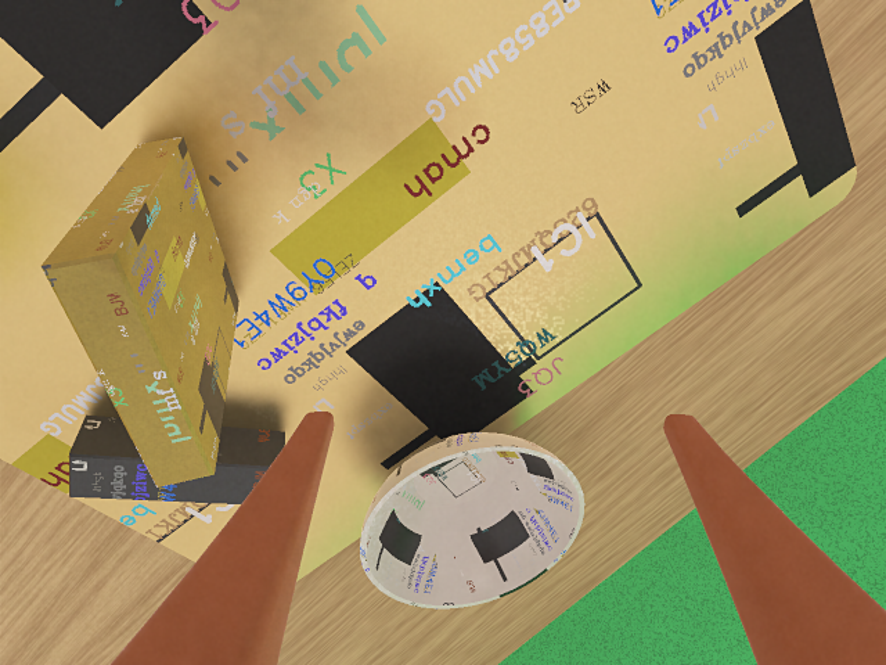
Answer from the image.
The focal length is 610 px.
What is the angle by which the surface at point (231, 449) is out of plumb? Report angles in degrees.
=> 0 deg
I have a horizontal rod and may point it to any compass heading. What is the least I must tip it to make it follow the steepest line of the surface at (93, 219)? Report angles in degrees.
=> 90 deg
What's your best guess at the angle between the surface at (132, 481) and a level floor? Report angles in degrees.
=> 0 deg
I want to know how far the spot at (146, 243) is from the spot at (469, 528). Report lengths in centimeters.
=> 22.2cm
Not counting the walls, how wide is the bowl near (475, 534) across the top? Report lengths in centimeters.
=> 9.7cm
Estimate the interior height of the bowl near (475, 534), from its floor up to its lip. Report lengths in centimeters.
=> 3.7cm
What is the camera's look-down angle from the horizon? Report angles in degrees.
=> 56 deg
